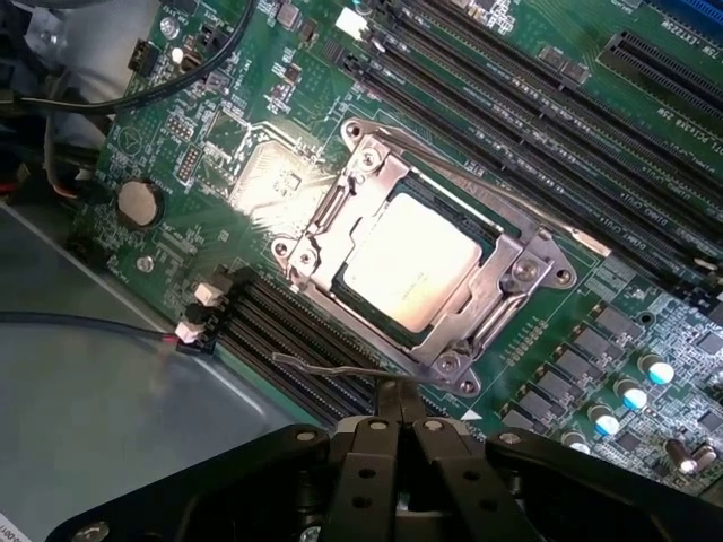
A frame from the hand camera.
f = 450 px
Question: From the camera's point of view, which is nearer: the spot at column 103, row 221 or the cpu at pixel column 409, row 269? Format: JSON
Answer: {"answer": "cpu at pixel column 409, row 269"}

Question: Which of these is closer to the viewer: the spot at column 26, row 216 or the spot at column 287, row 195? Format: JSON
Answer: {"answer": "spot at column 287, row 195"}

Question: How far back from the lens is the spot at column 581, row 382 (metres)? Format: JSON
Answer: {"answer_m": 0.165}

